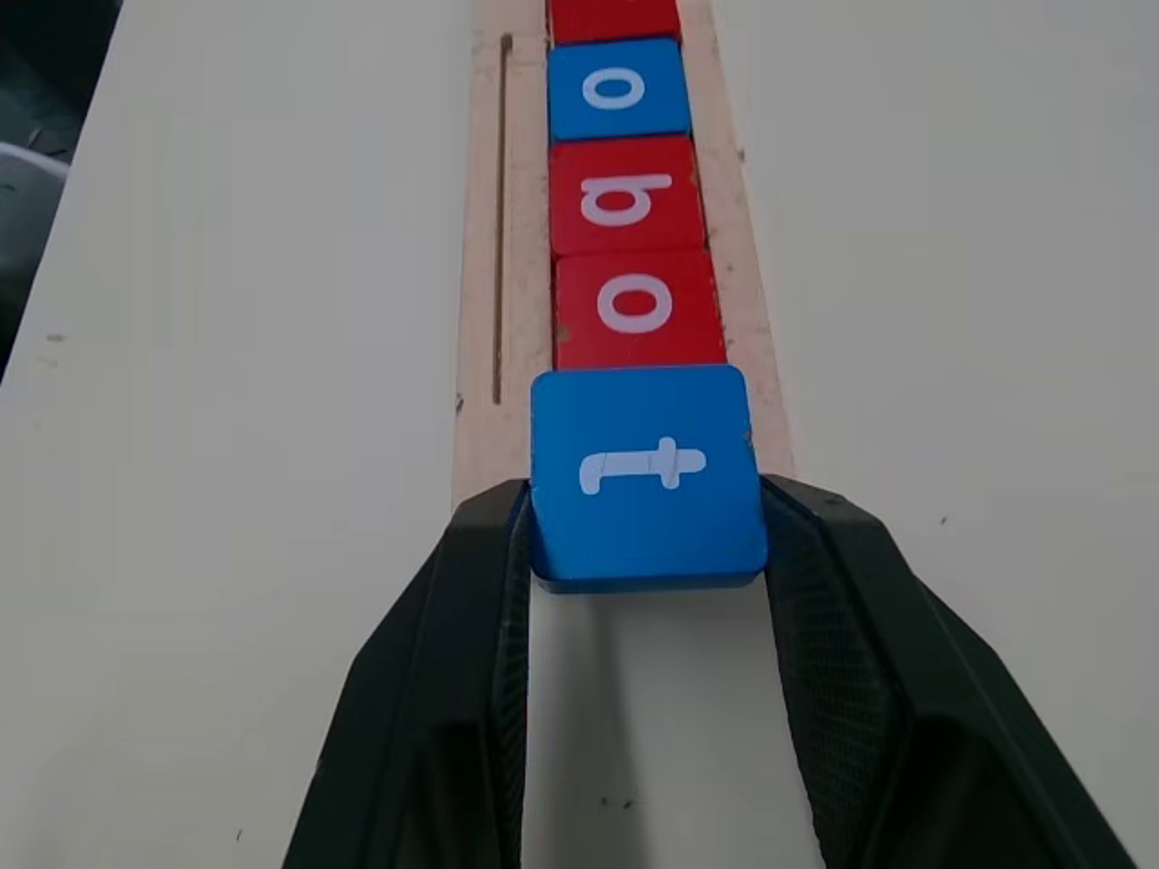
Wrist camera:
Prompt: Image question: is the small blue tile up or down from the red block @ column 638, row 308?
Response: down

Prompt: Is the width of the small blue tile under 1.2cm? Answer yes or no.
Response: no

